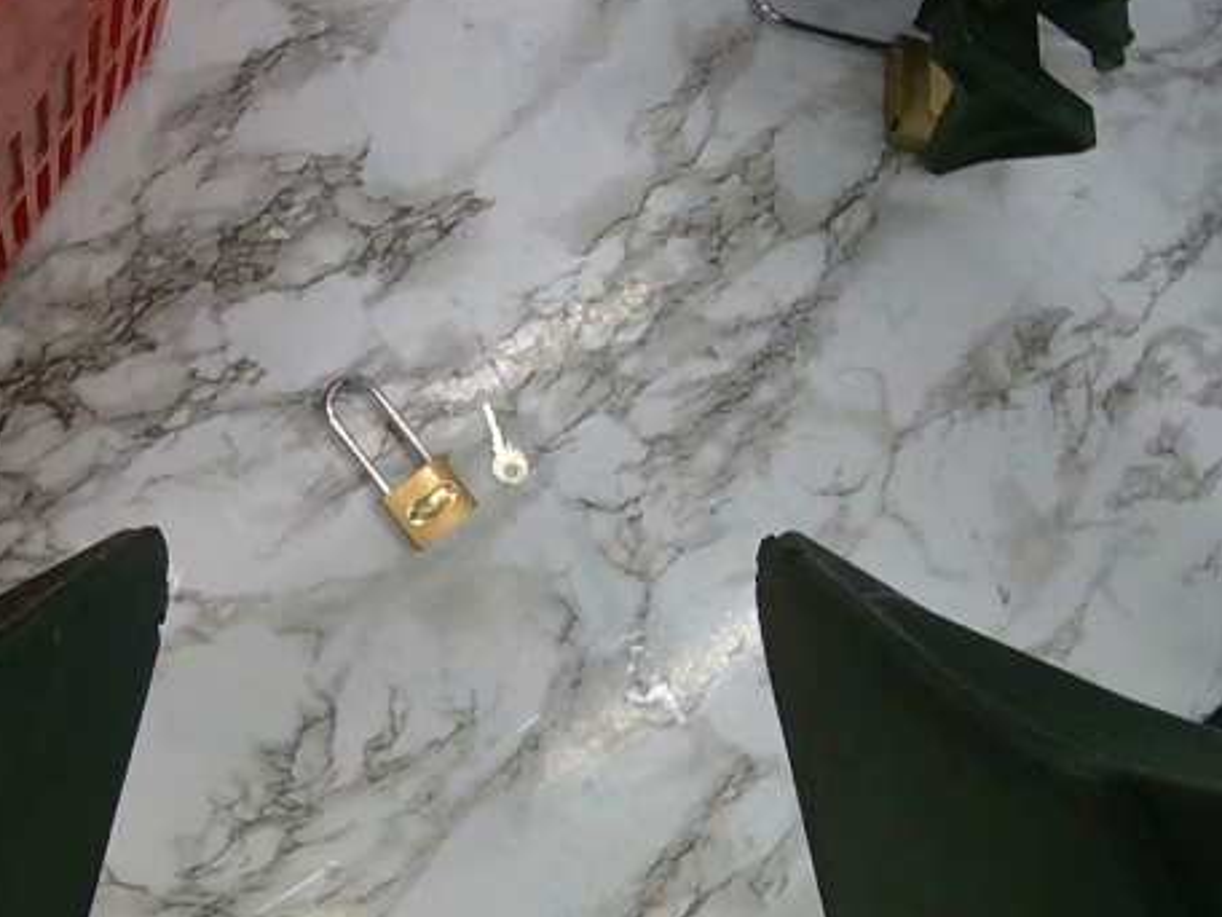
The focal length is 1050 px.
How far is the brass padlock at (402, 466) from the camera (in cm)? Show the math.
Actual size: about 7.5 cm
Edges: (337, 380), (450, 530)
Apparent size = sqrt((450 - 337)^2 + (530 - 380)^2) = 188 px
Depth = focal length * actual size / apparent size = 1050 * 7.5 / 188 = 41.9 cm
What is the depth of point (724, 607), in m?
0.451
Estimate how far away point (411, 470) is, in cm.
42.1
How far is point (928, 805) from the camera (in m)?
0.091
